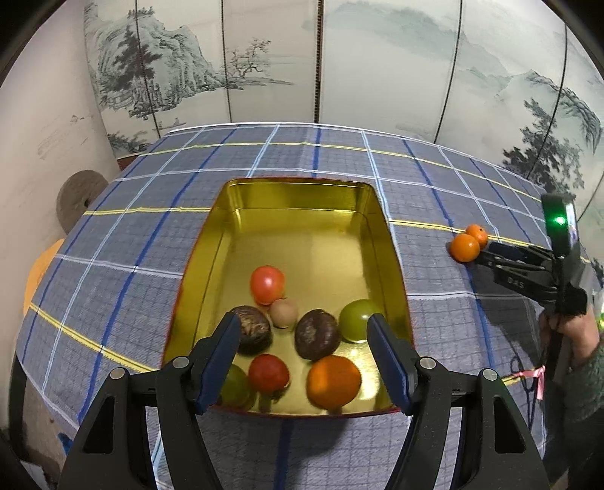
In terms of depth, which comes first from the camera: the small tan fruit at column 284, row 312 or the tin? small tan fruit
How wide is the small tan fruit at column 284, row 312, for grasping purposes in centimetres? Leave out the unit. 2.3
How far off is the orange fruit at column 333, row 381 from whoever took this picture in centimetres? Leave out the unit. 13.9
